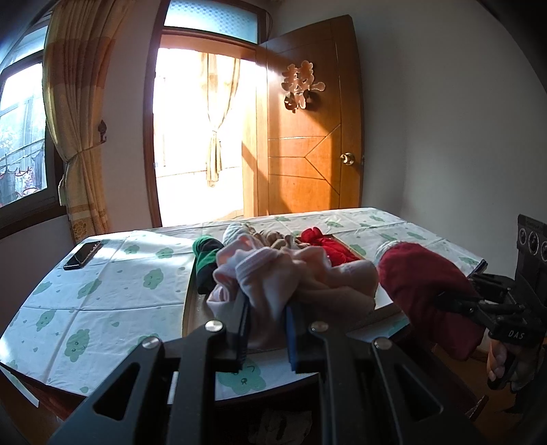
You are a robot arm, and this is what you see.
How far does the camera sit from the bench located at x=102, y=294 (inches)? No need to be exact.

11

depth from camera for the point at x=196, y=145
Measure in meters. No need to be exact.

2.68

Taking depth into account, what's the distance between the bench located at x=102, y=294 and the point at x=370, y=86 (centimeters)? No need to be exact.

135

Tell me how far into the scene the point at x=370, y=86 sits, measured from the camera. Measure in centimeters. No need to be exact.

81

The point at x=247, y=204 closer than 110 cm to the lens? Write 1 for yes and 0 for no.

0

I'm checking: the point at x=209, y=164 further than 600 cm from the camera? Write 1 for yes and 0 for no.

0

